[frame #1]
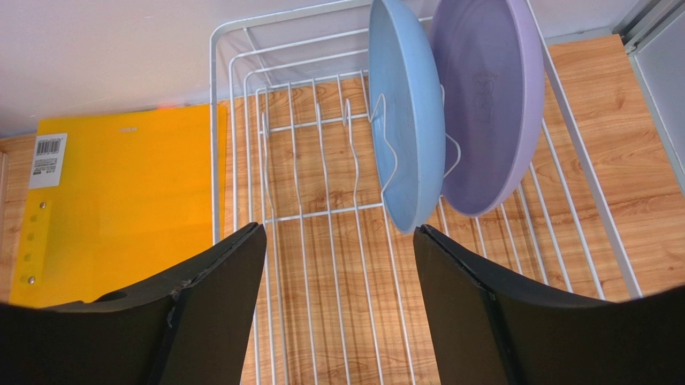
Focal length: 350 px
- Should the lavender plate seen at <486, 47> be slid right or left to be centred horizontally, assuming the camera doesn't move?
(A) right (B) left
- B
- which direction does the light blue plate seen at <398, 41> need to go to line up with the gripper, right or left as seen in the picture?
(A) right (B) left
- B
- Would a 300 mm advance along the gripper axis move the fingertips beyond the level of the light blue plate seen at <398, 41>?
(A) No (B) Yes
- B
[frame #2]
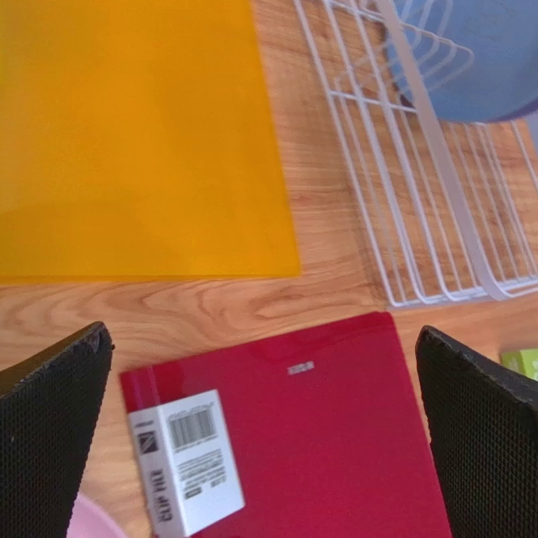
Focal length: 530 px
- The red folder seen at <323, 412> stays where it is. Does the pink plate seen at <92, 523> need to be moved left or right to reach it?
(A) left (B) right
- B
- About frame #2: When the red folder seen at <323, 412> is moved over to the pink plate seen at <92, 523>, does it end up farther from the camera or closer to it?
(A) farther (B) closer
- B
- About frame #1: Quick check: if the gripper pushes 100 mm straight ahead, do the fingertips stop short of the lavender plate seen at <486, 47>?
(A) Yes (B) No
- A
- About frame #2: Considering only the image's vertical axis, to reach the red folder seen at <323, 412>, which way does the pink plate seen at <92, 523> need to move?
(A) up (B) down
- A
